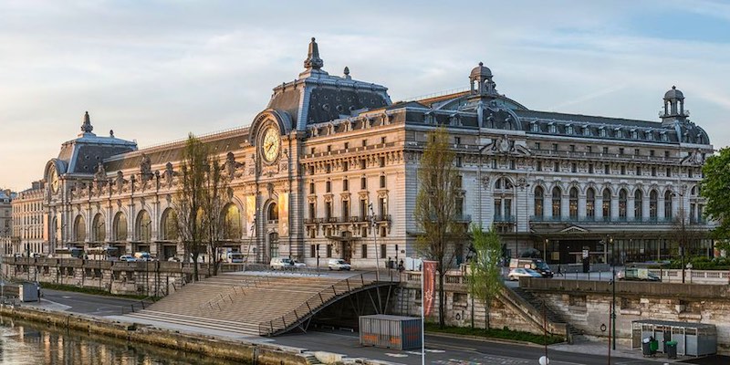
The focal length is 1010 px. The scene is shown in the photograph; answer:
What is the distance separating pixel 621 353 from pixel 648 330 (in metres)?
2.33

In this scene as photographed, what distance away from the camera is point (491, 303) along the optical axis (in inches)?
2997

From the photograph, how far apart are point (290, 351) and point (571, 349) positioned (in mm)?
18613

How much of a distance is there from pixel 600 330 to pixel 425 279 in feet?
52.0

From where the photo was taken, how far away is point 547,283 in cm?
7456

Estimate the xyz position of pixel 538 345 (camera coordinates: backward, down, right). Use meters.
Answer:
(-68.31, 11.05, 11.79)

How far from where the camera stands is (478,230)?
77375mm

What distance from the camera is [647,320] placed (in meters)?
64.6

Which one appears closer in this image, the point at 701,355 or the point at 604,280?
the point at 701,355

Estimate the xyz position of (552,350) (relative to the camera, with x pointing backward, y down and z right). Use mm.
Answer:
(-66125, 11057, 12316)

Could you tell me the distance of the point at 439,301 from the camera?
7956 centimetres

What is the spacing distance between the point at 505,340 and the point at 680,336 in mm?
13004

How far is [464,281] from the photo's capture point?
262 ft

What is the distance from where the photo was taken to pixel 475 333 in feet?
245

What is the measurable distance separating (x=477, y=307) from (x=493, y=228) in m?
6.30

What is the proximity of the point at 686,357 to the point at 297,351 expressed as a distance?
2460 cm

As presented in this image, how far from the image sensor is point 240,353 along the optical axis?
71.0 metres

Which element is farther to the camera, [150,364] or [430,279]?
[150,364]

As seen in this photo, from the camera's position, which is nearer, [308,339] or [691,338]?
[691,338]

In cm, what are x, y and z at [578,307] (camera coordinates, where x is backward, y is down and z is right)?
(-7219, 893, 1528)

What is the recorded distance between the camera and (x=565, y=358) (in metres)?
62.6
